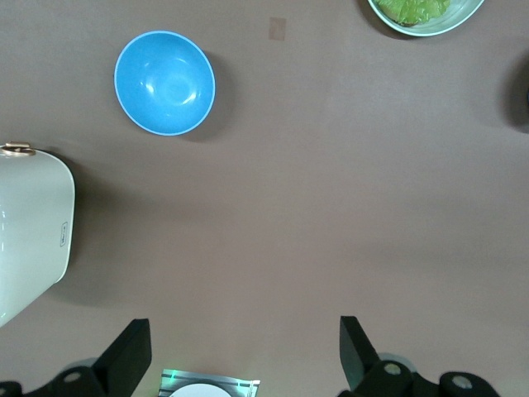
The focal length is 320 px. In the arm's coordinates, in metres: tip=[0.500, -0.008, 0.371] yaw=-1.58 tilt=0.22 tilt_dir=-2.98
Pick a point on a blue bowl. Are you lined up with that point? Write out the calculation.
Blue bowl: pixel (164, 78)
Where the gripper would land: (251, 171)
Offset right in the image ≈ -0.122 m
Offset up in the image ≈ 0.146 m
Image right, in the arm's axes = (cos(yaw), sin(yaw)) = (cos(-1.58), sin(-1.58)) = (-0.009, -1.000)
Image up, in the arm's axes = (-sin(yaw), cos(yaw)) = (1.000, -0.009)
Move = offset right * image right + offset up * image up = -0.122 * (-0.009, -1.000) + 0.146 * (1.000, -0.009) = (0.147, 0.121) m
Goal = tip + move = (0.500, -0.008) + (0.147, 0.121) = (0.647, 0.113) m
Length of the move = sqrt(0.147^2 + 0.121^2) = 0.190 m
Lined up (within 0.02 m)? 0.190 >= 0.02, so no
